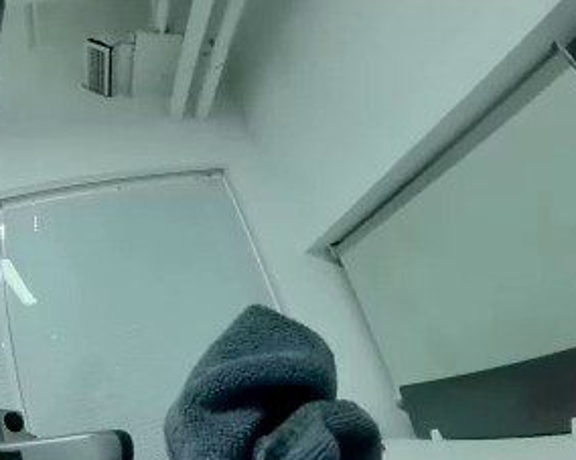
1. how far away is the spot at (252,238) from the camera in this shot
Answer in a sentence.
The spot at (252,238) is at a depth of 1.64 metres.
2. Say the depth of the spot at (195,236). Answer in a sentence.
Measured from the camera, the spot at (195,236) is 1.51 metres away.
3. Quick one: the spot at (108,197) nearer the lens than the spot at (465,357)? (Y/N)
N.
